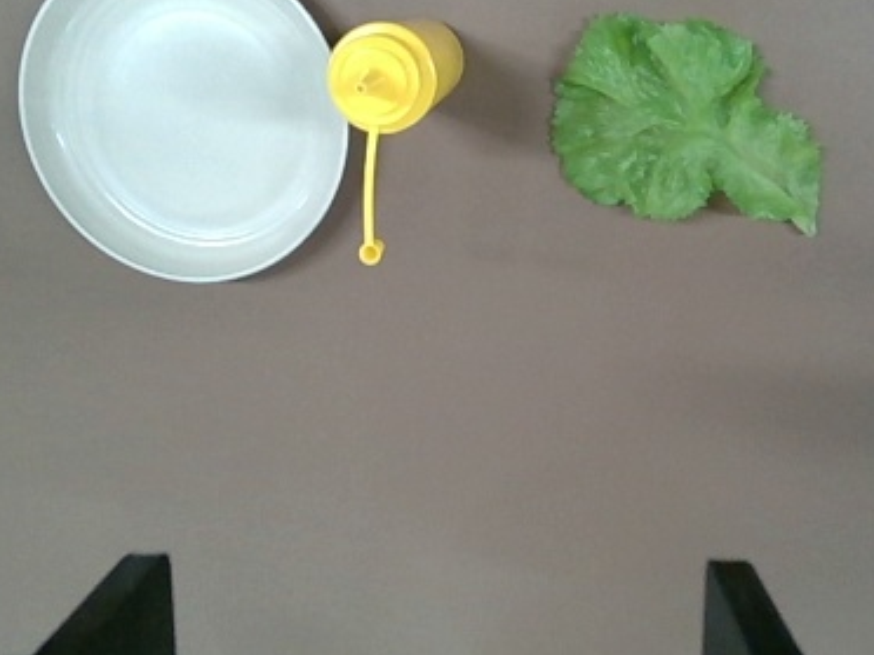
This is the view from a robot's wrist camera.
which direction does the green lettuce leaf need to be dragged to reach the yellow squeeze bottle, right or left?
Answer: left
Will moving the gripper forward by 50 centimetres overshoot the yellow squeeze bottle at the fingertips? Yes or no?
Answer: Yes.
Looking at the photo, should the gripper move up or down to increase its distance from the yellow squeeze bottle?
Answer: down
